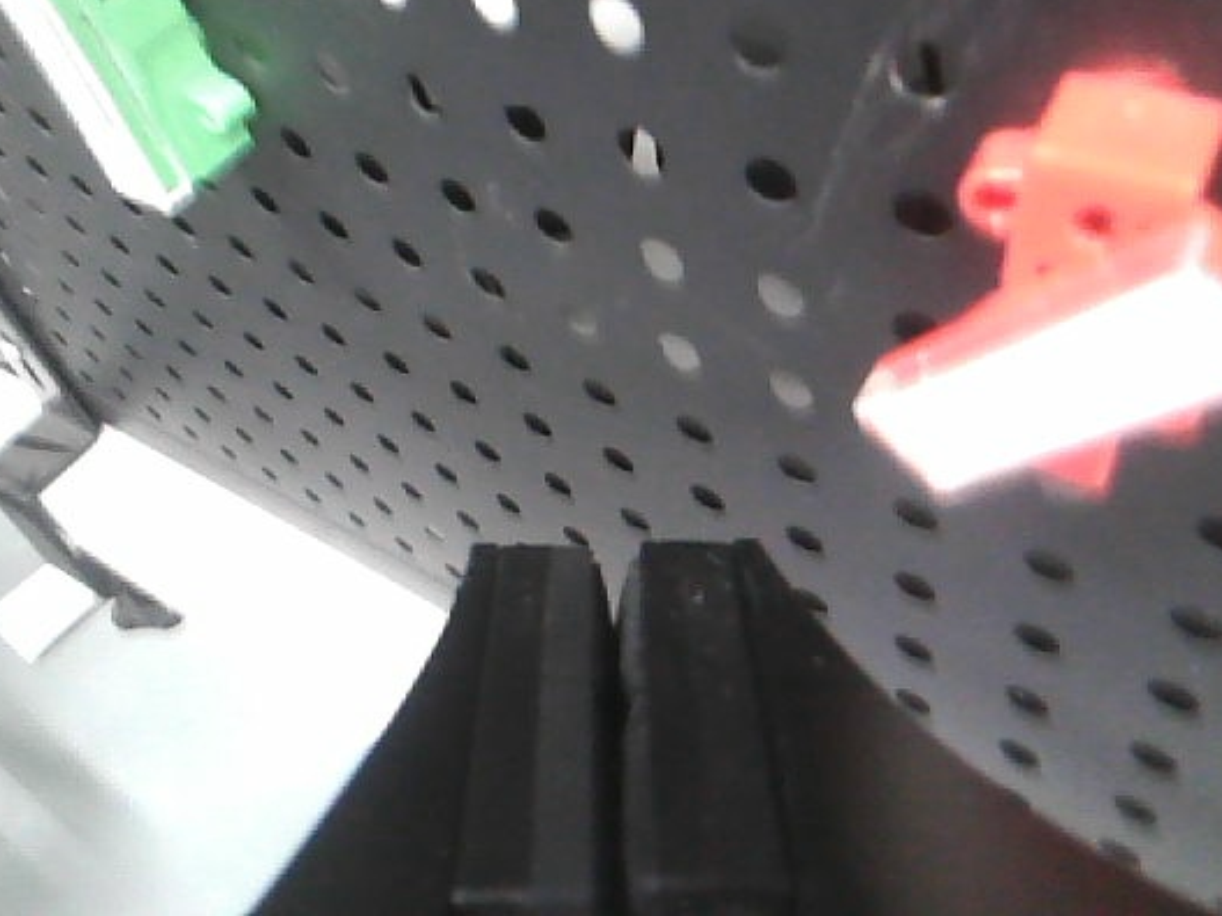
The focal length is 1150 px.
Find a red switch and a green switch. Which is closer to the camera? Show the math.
Red switch: at (1097, 325), depth: about 9.7 cm
Green switch: at (128, 47), depth: about 16.2 cm
Compare the depths: 9.7 < 16.2
Closer: red switch
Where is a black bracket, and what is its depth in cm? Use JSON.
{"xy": [35, 446], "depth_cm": 37.6}
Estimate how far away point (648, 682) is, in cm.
9.2
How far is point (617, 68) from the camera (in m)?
0.135
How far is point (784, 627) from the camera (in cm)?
9.8
